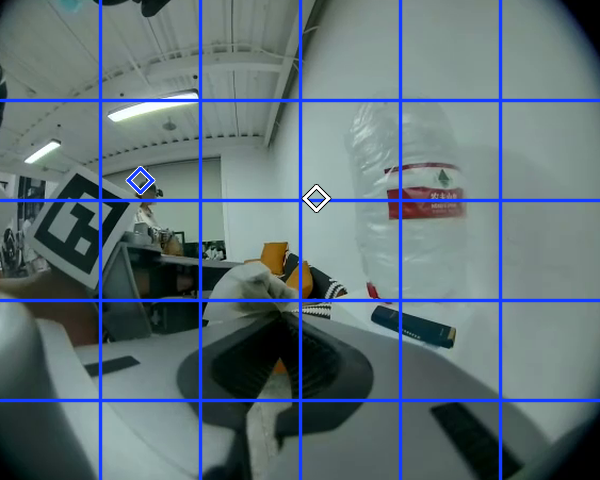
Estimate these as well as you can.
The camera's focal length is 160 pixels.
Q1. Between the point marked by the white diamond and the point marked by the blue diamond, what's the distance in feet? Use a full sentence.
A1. In the real scene, the point marked by the white diamond and the point marked by the blue diamond are separated by 12.6 feet, point to point.

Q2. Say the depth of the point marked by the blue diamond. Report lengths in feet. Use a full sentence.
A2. The point marked by the blue diamond lies at roughly 7.8 feet from the camera.

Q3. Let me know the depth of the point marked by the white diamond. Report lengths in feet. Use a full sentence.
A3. From the look of it, the point marked by the white diamond is 4.3 feet from the camera.

